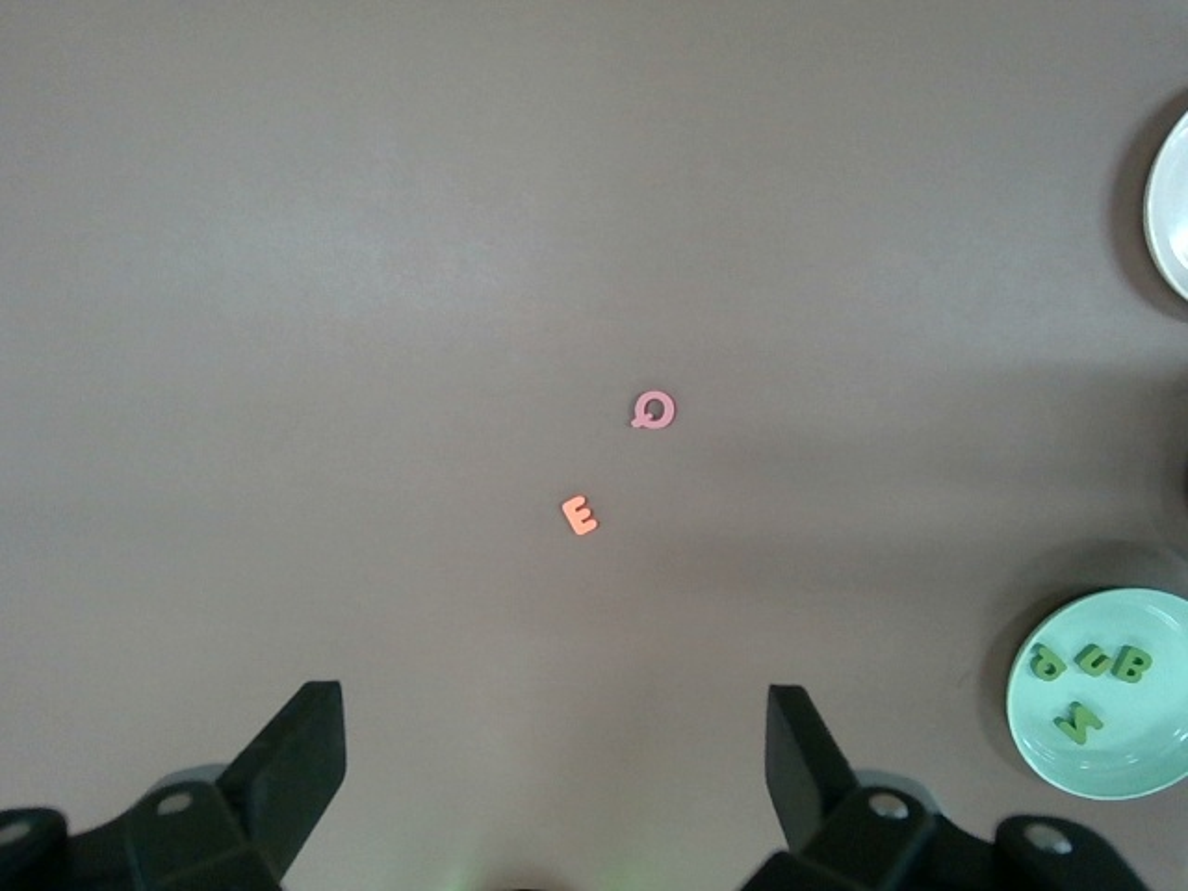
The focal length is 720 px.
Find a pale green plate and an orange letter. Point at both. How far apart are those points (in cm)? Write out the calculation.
Pale green plate: pixel (1133, 756), depth ≈ 64.9 cm
Orange letter: pixel (580, 515), depth ≈ 62.7 cm
Difference across the image ≈ 54.9 cm
Depth difference = 64.9 - 62.7 = 2.2 cm
Distance = √(difference across the image² + depth difference²) = √(54.9² + 2.2²) = 54.9 cm
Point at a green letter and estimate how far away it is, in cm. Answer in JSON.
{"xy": [1073, 728], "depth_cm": 64.2}
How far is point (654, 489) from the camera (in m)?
0.629
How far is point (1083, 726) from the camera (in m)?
0.638
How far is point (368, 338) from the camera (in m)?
0.612
